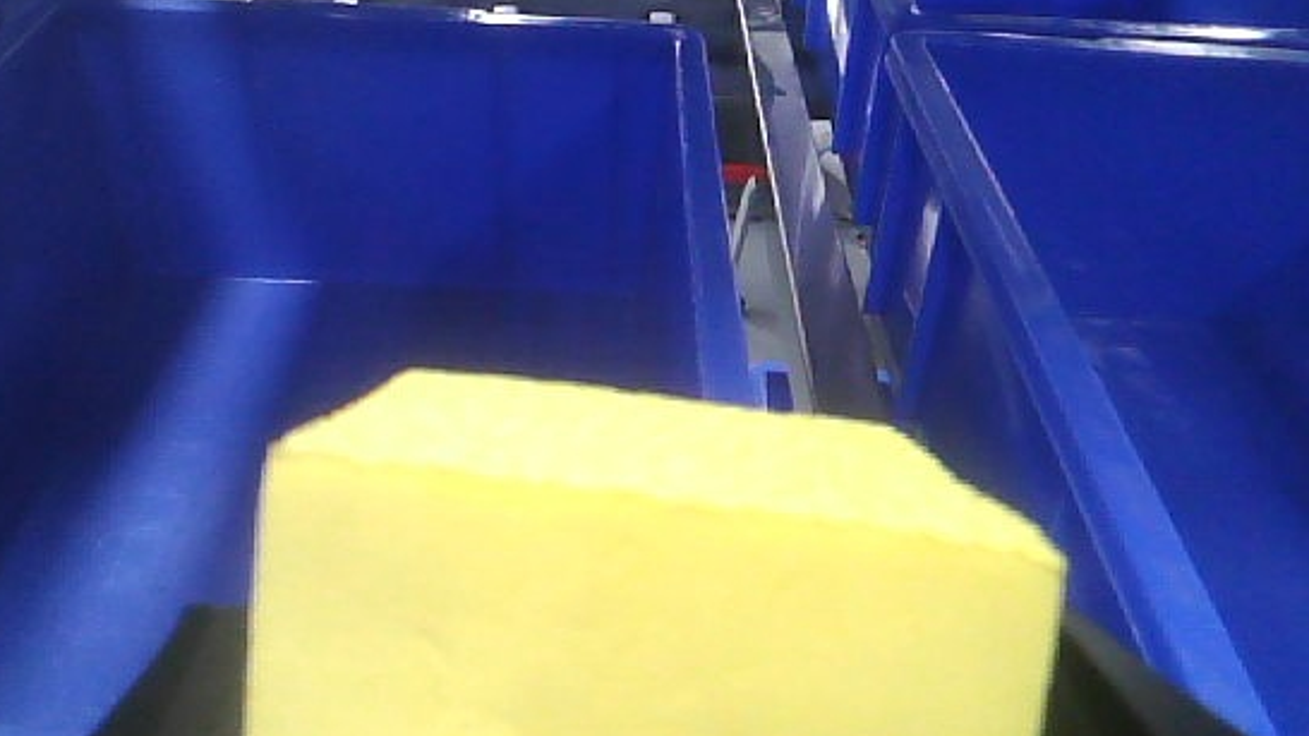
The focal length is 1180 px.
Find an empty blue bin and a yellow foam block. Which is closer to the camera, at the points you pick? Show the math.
Empty blue bin: pixel (334, 372), depth ≈ 64.0 cm
Yellow foam block: pixel (646, 684), depth ≈ 7.7 cm
Comparison: 7.7 < 64.0
Closer to the camera: yellow foam block
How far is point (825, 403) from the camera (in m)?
0.641
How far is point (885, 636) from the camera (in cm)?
7.7
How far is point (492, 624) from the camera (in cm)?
7.6
